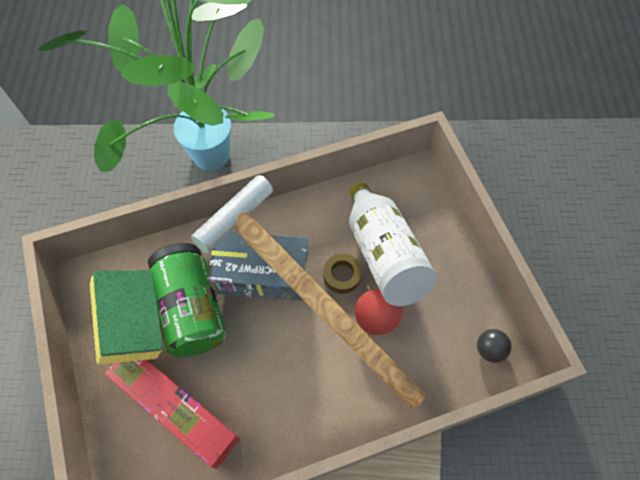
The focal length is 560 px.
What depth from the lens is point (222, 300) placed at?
2.528 feet

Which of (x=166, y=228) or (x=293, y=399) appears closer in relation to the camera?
(x=293, y=399)

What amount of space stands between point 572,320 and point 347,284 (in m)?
0.31

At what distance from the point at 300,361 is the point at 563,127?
558mm

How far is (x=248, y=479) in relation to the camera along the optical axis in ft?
2.21

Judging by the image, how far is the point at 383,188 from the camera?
845 millimetres

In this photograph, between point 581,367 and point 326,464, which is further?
point 581,367

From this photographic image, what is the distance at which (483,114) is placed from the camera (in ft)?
5.85

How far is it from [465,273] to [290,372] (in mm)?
277

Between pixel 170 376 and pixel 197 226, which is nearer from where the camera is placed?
pixel 170 376

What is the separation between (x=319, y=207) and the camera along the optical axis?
83.2cm

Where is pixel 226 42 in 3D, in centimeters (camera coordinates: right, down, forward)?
(-31.9, -67.4, 192.2)

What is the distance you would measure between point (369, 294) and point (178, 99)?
342 mm

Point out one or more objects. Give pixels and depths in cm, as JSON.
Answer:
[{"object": "box", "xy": [175, 410], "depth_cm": 67.0}, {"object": "hammer", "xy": [301, 283], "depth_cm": 65.9}]

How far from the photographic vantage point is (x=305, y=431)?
69.7 centimetres

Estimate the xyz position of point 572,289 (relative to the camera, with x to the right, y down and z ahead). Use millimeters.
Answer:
(349, 68, 780)

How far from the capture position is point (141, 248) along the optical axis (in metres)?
0.81

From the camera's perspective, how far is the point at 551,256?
80.1 centimetres
